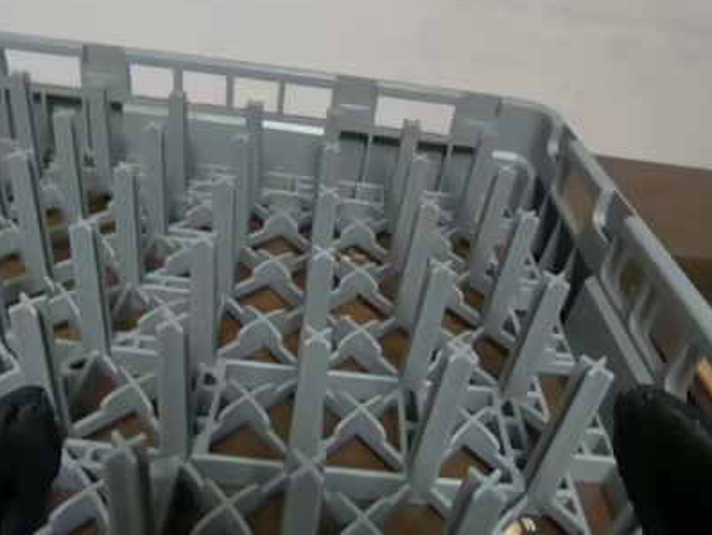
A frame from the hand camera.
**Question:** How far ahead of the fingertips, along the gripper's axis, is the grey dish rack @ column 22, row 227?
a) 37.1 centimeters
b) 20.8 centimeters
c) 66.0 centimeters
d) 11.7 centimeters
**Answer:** b)

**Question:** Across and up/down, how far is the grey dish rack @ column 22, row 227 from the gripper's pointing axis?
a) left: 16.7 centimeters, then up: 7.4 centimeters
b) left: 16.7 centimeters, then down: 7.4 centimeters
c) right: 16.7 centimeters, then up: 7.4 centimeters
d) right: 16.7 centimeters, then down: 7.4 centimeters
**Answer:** b)

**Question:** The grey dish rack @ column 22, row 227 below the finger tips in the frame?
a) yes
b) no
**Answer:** b)

